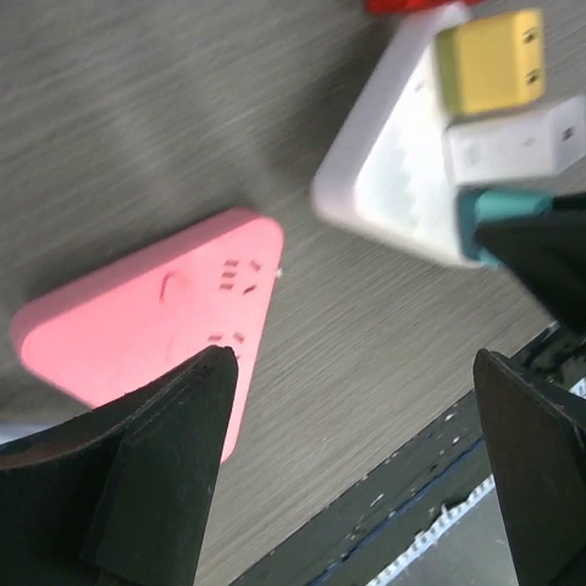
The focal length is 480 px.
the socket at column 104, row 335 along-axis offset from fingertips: 1.8 inches
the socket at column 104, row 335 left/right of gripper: Left
